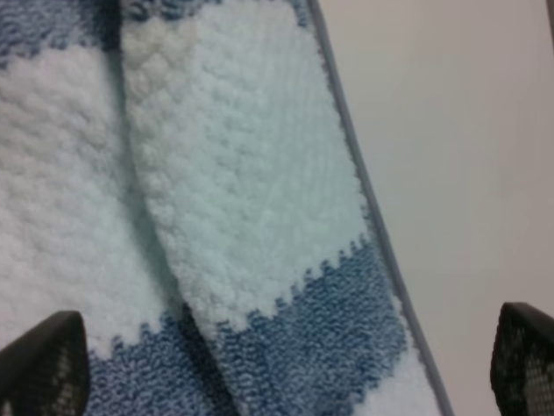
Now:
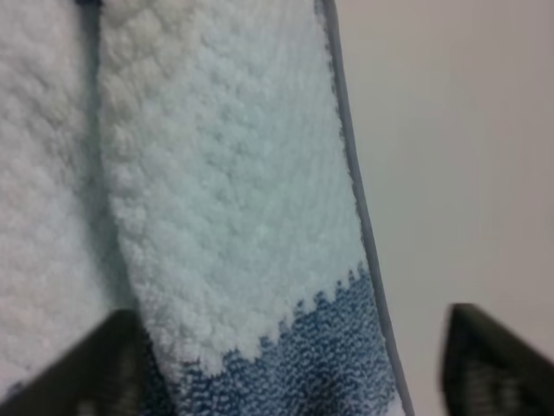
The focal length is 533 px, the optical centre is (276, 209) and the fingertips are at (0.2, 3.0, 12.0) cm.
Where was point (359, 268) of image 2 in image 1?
[361, 239]
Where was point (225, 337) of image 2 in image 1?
[247, 301]
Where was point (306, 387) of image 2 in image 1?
[321, 339]
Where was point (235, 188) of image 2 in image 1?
[242, 182]
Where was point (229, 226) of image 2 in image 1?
[240, 213]
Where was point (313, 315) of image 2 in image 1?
[321, 280]
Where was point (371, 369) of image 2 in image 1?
[379, 324]
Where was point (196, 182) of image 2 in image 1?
[211, 181]
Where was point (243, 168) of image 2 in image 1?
[247, 166]
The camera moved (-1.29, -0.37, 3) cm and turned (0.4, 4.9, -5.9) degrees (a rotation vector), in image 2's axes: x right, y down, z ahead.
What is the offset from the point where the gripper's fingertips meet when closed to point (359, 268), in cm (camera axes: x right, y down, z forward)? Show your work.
Same point in image 1: (361, 239)
Lens distortion: small
Corrected for the turn = (361, 239) rotated by (-0.4, -4.9, 5.9) degrees = (311, 249)
Disparity in x = 311 - 359 = -48 px
Pixels from centre = 311 - 276 = 35 px
Depth = (focal length · move right - pixels from centre · move ahead) / disparity = (533 · (-1.29) - 35 · 3) / (-48) = (-687.57 - 105) / (-48) = -792.57 / (-48) = 16.5 cm
Right of the camera = (x - centre x) · depth / focal length = (359 - 276) · 16.5 / 533 = 2.6 cm
Down from the camera = (y - centre y) · depth / focal length = (268 - 209) · 16.5 / 533 = 1.8 cm
Offset = (right, down, depth) - fingertips = (2.6, 1.8, 16.5) - (0.2, 3.0, 12.0) = (2.4, -1.2, 4.5) cm
Would closing now pinch that exact spot? no
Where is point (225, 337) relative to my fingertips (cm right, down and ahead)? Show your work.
Same point in image 1: (247, 301)
Lens distortion: small
Corrected for the turn = (247, 301) rotated by (-0.4, -4.9, 5.9) degrees = (191, 300)
Disparity in y = 300 - 337 = -37 px
Pixels from centre = 300 - 209 = 91 px
Depth = (focal length · move down - pixels from centre · move ahead) / disparity = (533 · (-0.37) - 91 · 3) / (-37) = (-197.21 - 273) / (-37) = -470.21 / (-37) = 12.7 cm
Right of the camera = (x - centre x) · depth / focal length = (225 - 276) · 12.7 / 533 = -1.2 cm
Down from the camera = (y - centre y) · depth / focal length = (337 - 209) · 12.7 / 533 = 3.0 cm
Offset = (right, down, depth) - fingertips = (-1.2, 3.0, 12.7) - (0.2, 3.0, 12.0) = (-1.4, 0.0, 0.7) cm
Would closing now pinch that exact spot? maybe
